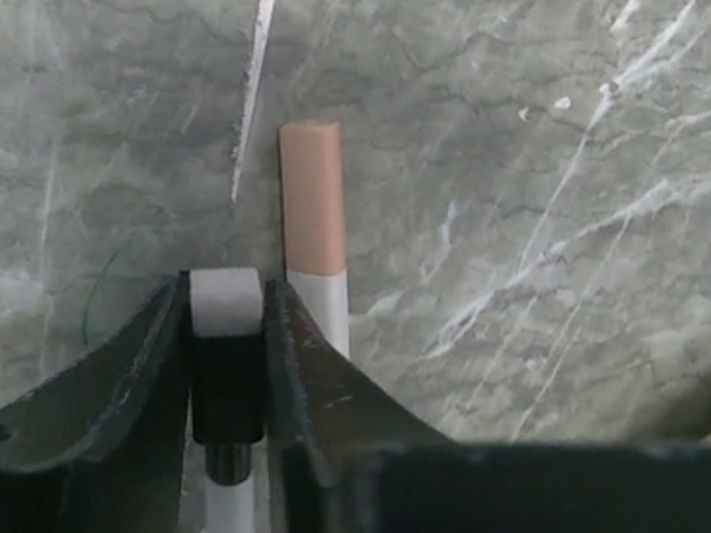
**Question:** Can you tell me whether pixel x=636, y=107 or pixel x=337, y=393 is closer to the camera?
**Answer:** pixel x=337, y=393

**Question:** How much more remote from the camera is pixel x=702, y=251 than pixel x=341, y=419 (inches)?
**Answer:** approximately 5.5 in

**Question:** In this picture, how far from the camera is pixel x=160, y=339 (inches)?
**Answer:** approximately 4.2 in

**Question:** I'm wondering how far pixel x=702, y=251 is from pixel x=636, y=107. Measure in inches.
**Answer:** approximately 2.0 in

